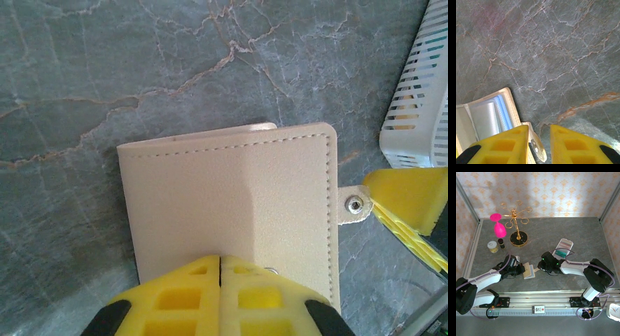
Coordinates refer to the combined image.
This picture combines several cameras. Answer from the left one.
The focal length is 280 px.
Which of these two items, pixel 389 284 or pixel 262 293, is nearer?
pixel 262 293

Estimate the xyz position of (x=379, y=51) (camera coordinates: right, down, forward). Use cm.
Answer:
(12.6, -9.3, 21.5)

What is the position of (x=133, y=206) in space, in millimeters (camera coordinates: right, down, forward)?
(-29, 12, 90)

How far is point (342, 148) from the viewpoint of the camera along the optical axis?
0.640ft

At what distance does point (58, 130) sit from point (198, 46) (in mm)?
66

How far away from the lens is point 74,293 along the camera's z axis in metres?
0.10

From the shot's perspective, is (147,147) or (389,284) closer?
(147,147)

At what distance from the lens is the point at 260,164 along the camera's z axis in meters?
0.09

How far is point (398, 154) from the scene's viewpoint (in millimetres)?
217

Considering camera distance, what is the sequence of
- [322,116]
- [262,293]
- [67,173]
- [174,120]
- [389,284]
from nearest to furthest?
1. [262,293]
2. [67,173]
3. [174,120]
4. [322,116]
5. [389,284]

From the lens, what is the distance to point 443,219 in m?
0.12

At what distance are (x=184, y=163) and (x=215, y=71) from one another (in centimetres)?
5.8

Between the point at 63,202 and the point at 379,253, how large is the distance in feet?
0.87

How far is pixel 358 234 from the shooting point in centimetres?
22.3

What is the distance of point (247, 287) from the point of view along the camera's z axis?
0.07m

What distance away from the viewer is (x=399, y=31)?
0.23 metres

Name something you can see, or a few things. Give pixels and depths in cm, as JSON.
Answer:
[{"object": "card holder", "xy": [232, 204], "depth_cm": 8.8}]

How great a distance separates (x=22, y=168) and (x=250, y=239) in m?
0.07
